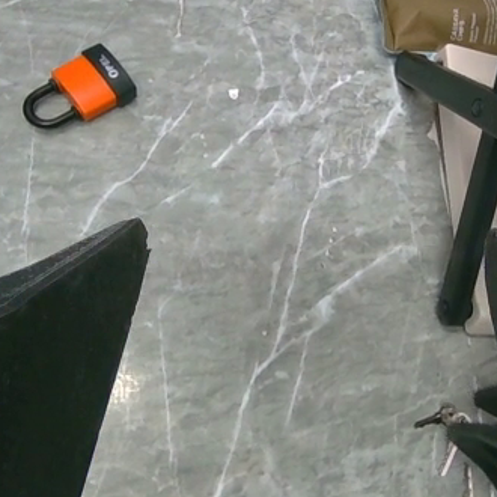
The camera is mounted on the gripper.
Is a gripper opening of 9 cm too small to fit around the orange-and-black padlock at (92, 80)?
No.

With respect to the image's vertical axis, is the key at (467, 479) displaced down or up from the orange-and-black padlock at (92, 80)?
Down.

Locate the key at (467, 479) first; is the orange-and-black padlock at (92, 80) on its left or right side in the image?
Left.

